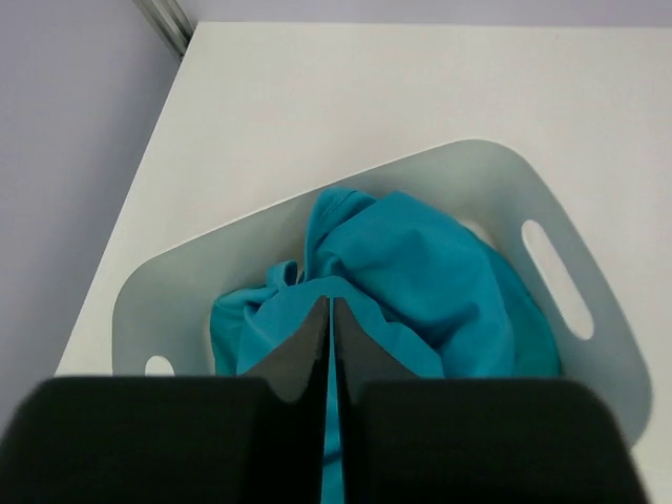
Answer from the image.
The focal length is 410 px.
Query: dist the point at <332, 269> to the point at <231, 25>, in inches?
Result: about 16.8 inches
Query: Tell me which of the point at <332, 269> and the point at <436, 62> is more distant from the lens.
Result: the point at <436, 62>
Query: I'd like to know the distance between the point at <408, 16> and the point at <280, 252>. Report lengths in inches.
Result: about 12.4 inches
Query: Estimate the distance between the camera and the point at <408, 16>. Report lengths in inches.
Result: about 17.7 inches
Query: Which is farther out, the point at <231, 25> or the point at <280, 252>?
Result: the point at <231, 25>
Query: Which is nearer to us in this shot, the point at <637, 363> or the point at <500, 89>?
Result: the point at <637, 363>
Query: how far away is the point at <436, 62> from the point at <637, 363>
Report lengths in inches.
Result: about 13.9 inches
